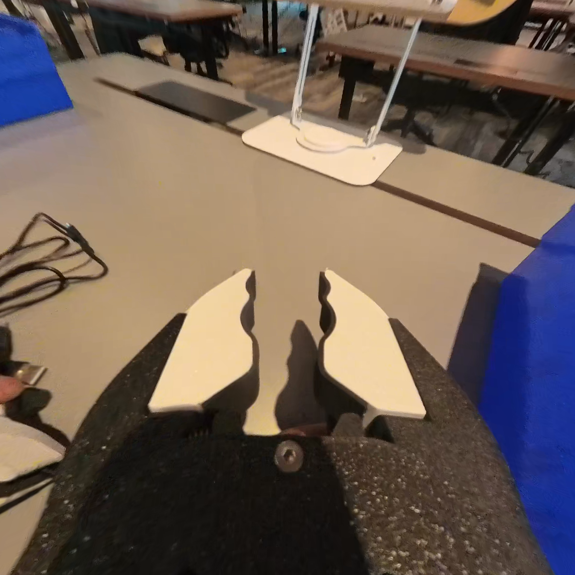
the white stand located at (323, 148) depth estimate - 14.3 in
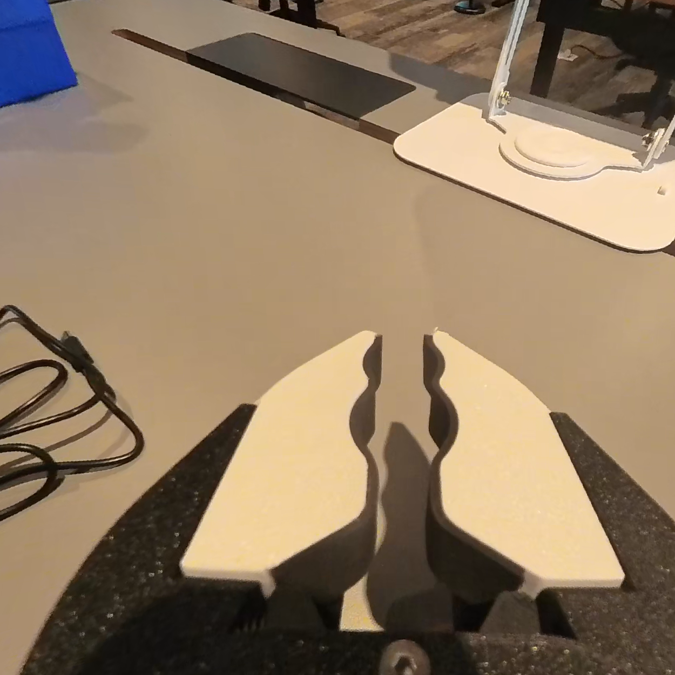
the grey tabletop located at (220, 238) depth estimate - 11.8 in
